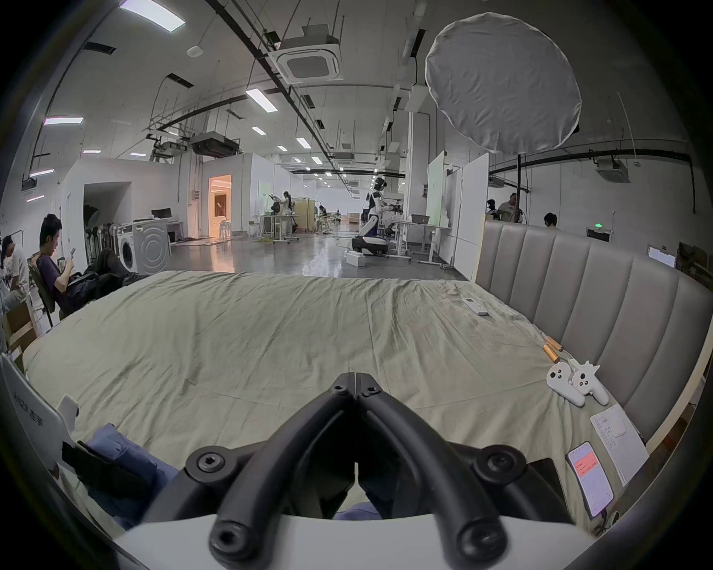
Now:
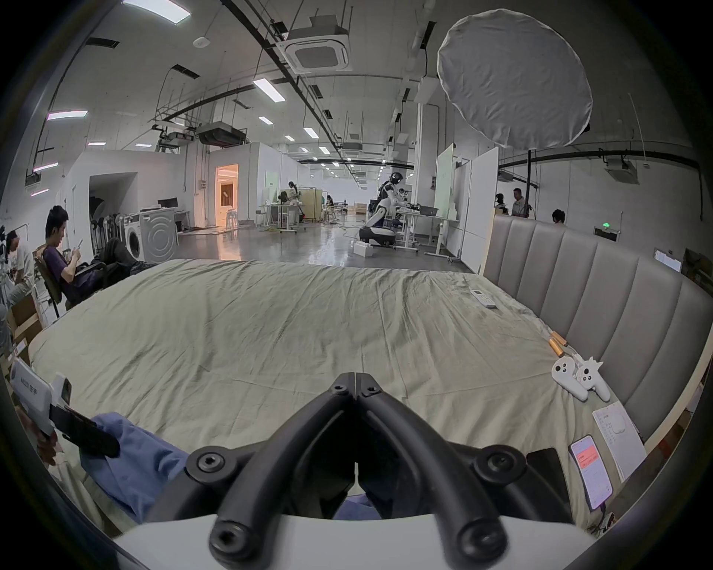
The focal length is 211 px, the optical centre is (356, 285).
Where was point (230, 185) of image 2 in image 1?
[223, 195]
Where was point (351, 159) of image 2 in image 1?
[344, 169]
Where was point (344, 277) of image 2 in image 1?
[334, 288]
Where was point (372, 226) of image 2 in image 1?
[365, 235]
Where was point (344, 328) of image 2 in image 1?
[331, 341]
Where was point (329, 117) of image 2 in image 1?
[321, 127]
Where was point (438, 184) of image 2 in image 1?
[430, 192]
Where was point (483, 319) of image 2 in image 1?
[475, 327]
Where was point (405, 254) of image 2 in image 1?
[398, 263]
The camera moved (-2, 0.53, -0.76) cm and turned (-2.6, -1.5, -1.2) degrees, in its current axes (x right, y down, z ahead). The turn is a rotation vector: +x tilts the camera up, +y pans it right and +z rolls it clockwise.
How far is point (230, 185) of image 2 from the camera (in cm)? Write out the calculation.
Match in image 1: (223, 195)
Lens distortion: too large to triangulate
Depth by eye ≈ 615.2 cm
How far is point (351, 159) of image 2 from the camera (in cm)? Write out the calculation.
Match in image 1: (344, 169)
Lens distortion: too large to triangulate
Depth by eye ≈ 678.8 cm
